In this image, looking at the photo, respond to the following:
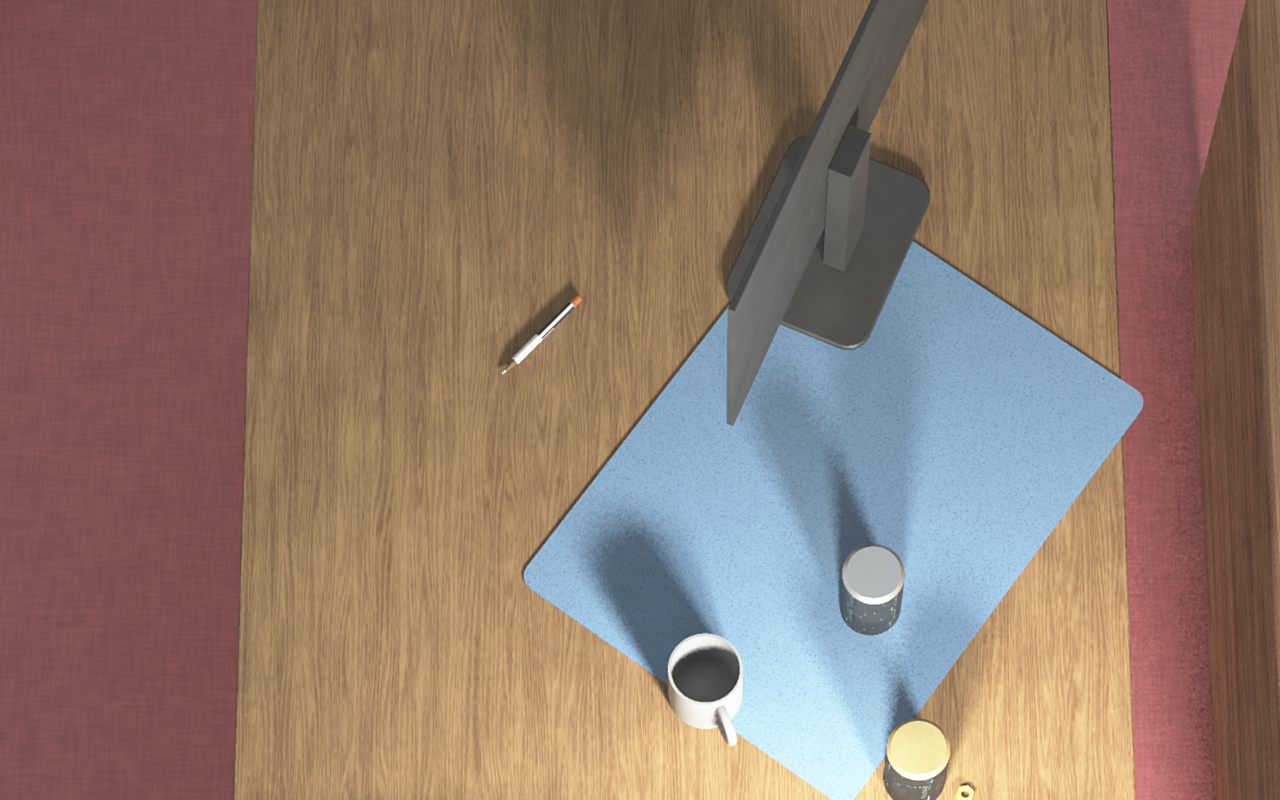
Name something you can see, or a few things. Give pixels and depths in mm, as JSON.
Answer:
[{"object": "pen", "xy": [544, 331], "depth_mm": 5336}]

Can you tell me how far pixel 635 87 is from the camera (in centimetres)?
544.4

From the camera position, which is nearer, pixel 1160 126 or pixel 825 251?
pixel 825 251

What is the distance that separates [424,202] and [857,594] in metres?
0.696

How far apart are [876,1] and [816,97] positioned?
46.6 cm

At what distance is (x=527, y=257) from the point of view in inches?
211.64

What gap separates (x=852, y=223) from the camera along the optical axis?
525.8 centimetres

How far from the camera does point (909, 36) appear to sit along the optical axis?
531.6 cm

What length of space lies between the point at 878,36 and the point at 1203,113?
1409mm

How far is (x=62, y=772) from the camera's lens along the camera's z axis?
20.061ft

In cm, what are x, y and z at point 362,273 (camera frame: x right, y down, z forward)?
(-30.7, -14.0, 537.2)

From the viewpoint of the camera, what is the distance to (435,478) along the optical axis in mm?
5289

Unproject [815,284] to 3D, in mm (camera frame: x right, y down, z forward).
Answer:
(193, -127, 5347)

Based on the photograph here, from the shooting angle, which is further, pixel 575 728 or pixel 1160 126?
pixel 1160 126

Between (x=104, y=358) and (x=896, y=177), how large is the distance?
4.442 feet

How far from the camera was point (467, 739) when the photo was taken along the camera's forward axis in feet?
17.021

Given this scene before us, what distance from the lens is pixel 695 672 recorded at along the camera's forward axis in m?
5.203
